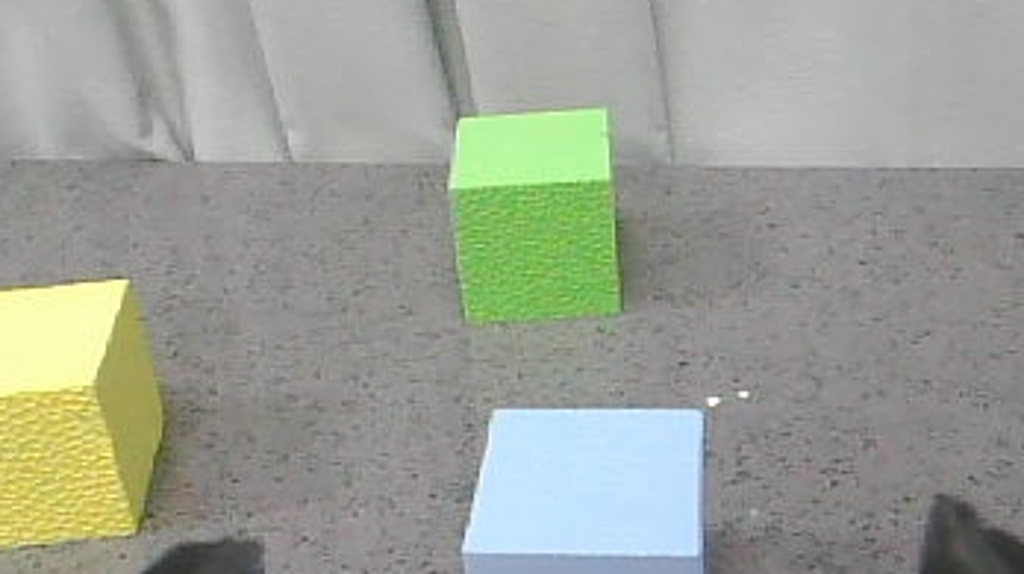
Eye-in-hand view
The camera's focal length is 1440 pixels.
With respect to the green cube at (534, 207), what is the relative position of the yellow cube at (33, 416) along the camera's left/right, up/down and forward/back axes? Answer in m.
Left: 0.149 m, down: 0.069 m and back: 0.091 m
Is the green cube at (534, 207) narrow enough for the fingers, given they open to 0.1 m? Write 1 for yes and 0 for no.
1
